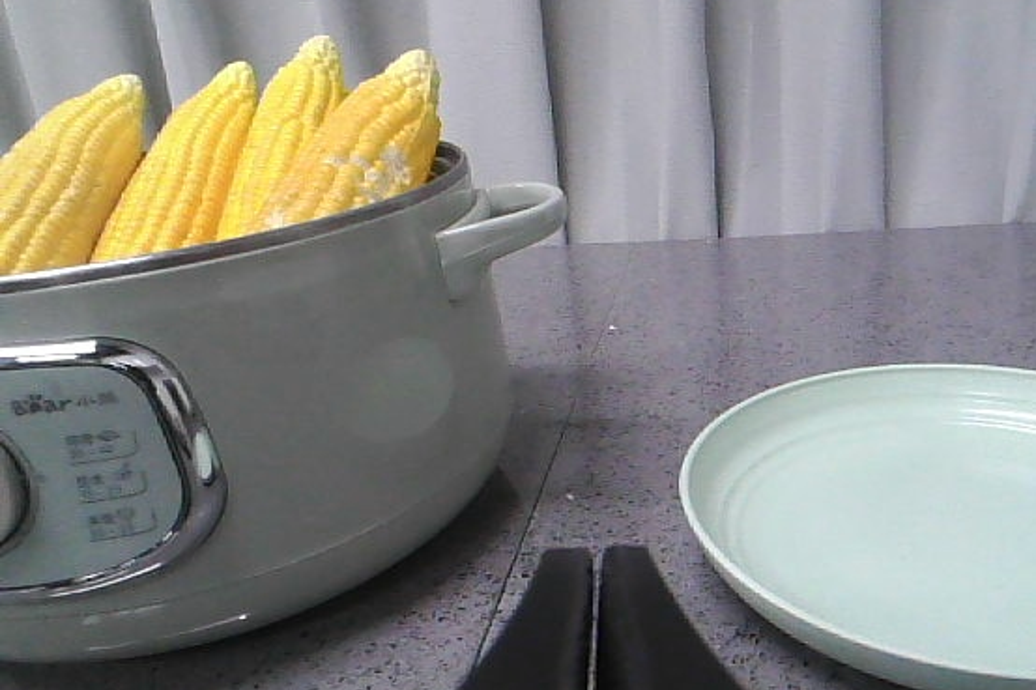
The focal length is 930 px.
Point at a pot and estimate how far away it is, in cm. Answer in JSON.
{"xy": [244, 421], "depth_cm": 26.4}
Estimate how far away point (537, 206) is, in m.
0.322
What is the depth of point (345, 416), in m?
0.283
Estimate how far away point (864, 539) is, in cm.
32.4
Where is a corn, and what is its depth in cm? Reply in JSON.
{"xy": [172, 202], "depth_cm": 38.1}
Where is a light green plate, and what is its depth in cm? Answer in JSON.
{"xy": [975, 533], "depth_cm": 32.3}
